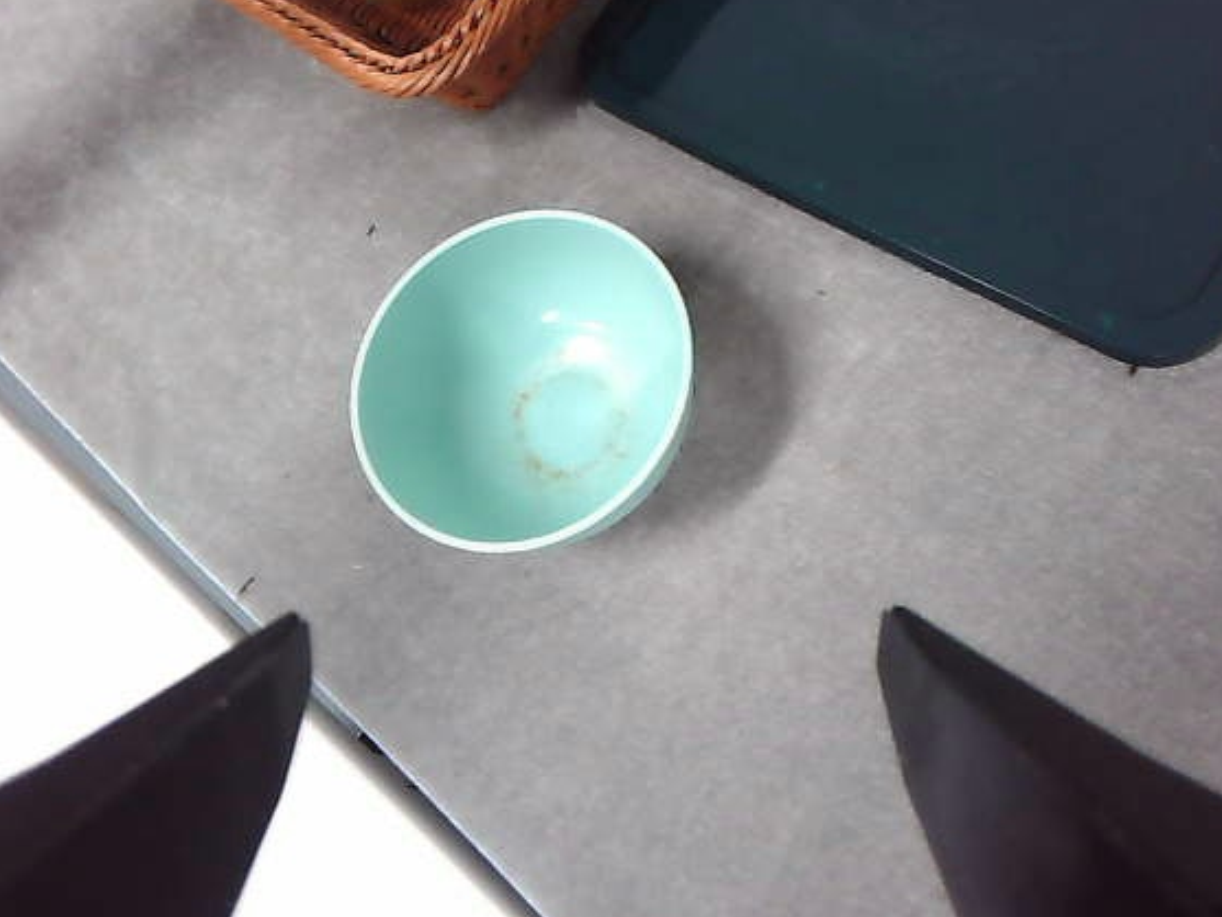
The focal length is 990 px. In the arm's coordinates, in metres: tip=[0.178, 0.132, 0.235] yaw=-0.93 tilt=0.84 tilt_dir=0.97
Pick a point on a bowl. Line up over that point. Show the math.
Bowl: pixel (523, 378)
Going straight down, the gripper lands at: (823, 763)
Gap right in the image ≈ -0.099 m
Gap up in the image ≈ 0.138 m
Image right, in the arm's axes = (cos(yaw), sin(yaw)) = (cos(-0.93), sin(-0.93)) = (0.598, -0.802)
Image up, in the arm's axes = (-sin(yaw), cos(yaw)) = (0.802, 0.598)
Move = gap right · image right + gap up · image up = -0.099 · (0.598, -0.802) + 0.138 · (0.802, 0.598) = (0.051, 0.162) m
Goal = tip + move = (0.178, 0.132) + (0.051, 0.162) = (0.229, 0.294) m
Length of the move = √(0.051² + 0.162²) = 0.170 m
Lined up before the move (within 0.02 m)? 0.170 ≥ 0.02, so no
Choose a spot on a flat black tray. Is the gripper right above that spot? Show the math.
Flat black tray: pixel (951, 102)
Going straight down, the gripper lands at: (823, 763)
Gap right in the image ≈ 0.066 m
Gap up in the image ≈ 0.228 m
Image right, in the arm's axes = (cos(yaw), sin(yaw)) = (cos(-0.93), sin(-0.93)) = (0.598, -0.802)
Image up, in the arm's axes = (-sin(yaw), cos(yaw)) = (0.802, 0.598)
Move = gap right · image right + gap up · image up = 0.066 · (0.598, -0.802) + 0.228 · (0.802, 0.598) = (0.222, 0.083) m
Goal = tip + move = (0.178, 0.132) + (0.222, 0.083) = (0.400, 0.215) m
Length of the move = √(0.222² + 0.083²) = 0.237 m
Lined up (within 0.02 m)? 0.237 ≥ 0.02, so no
